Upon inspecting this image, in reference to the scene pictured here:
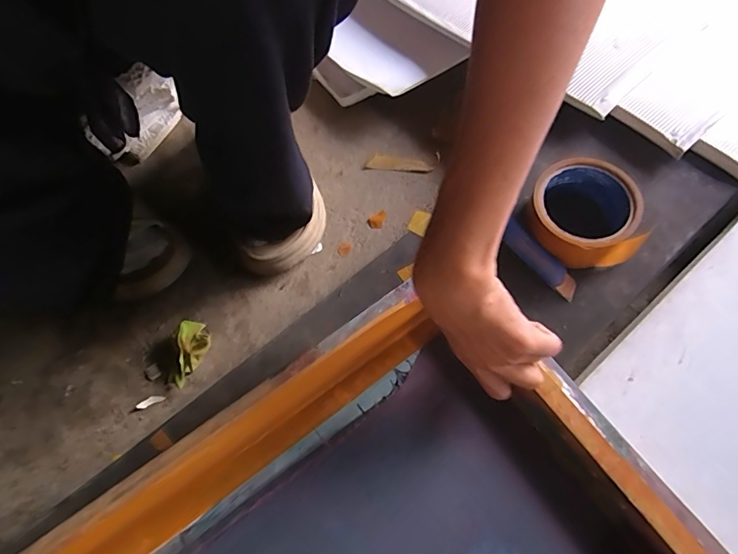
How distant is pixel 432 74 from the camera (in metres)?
0.531

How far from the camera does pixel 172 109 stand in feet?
1.886

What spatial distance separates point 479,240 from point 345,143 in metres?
0.358

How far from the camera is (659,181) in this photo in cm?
44.5

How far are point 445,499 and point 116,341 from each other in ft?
1.220

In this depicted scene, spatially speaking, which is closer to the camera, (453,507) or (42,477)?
(453,507)

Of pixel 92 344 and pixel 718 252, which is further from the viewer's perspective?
pixel 92 344

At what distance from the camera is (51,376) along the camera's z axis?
45.1 centimetres

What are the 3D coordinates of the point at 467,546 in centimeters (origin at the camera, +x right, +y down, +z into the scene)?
(7.2, 19.6, 31.8)

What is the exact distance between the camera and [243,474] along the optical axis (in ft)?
1.160

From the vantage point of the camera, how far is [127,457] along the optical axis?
1.208 feet

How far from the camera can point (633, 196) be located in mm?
377

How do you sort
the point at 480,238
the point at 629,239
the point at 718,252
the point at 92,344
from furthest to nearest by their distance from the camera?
1. the point at 92,344
2. the point at 718,252
3. the point at 629,239
4. the point at 480,238

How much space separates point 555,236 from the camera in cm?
38.2

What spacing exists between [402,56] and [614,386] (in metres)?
0.441

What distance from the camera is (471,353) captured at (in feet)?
0.968

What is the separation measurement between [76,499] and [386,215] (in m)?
0.385

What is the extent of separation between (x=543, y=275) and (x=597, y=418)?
13.5cm

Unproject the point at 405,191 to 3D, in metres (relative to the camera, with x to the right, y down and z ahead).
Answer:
(0.043, -0.102, 0.519)

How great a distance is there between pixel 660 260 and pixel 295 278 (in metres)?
0.364

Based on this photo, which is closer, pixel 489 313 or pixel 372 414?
pixel 489 313

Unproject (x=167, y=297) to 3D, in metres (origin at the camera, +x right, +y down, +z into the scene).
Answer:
(-0.222, 0.023, 0.488)

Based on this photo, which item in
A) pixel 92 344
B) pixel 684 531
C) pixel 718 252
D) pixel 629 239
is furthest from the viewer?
pixel 92 344
